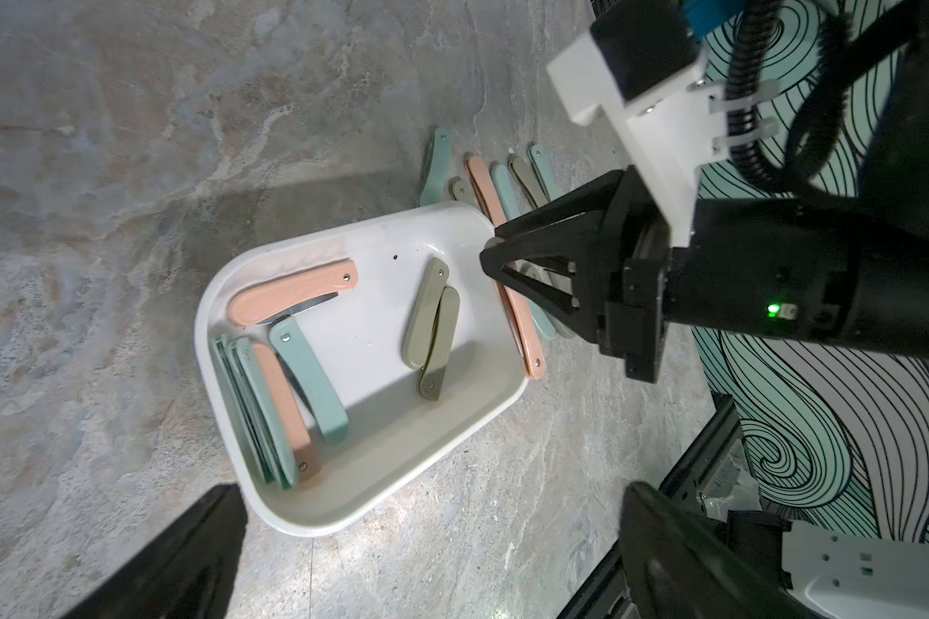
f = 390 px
(1) Compared with the jaws, is the pink fruit knife at pixel 522,324 on the left or the right?
Solution: Right, no doubt.
(2) Project the fingertip-to-pink fruit knife at pixel 522,324 vector onto the approach axis: how long is it?
Solution: 23 cm ahead.
(3) Identify whether the white storage box at pixel 356,509 is left or right of the gripper in the image.
Solution: From what I can see, left.
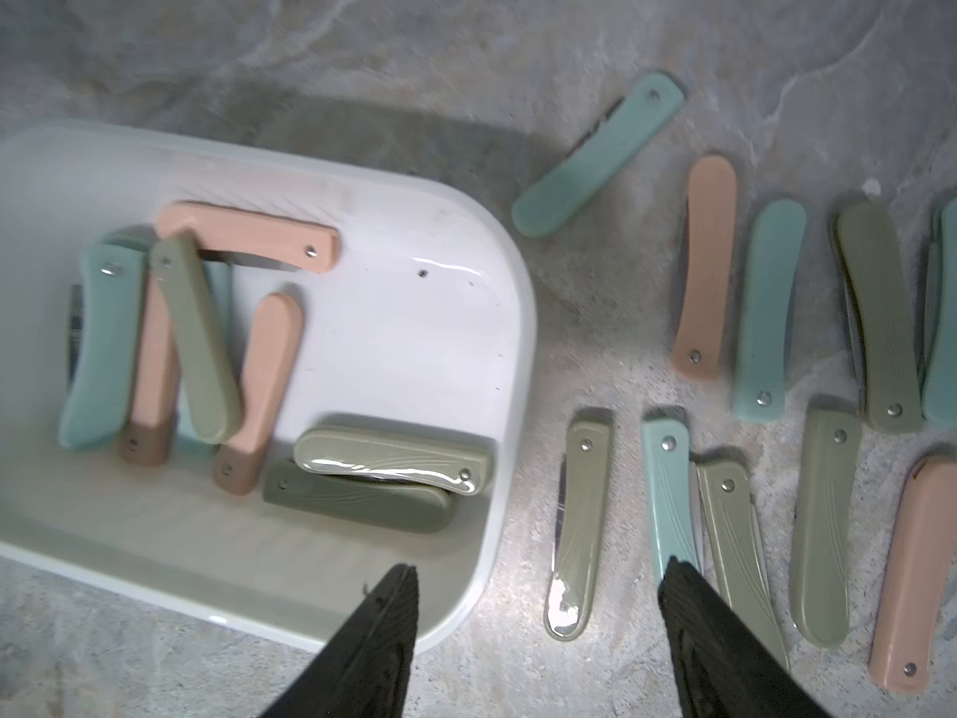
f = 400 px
(4) Compared with the jaws, is the slanted teal knife on the left or the right?
Solution: Right, no doubt.
(5) Project the fingertip-to-slanted teal knife vector onto the approach axis: how long is it?
Solution: 16 cm ahead.
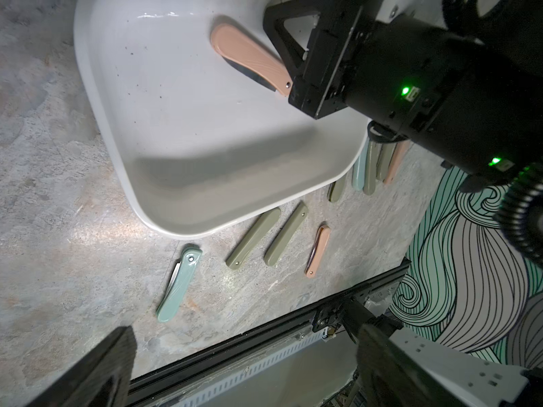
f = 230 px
(6) Project the fingertip-to-fruit knife at pixel 246,53 vector onto the approach axis: how long is it?
Solution: 17 cm ahead.
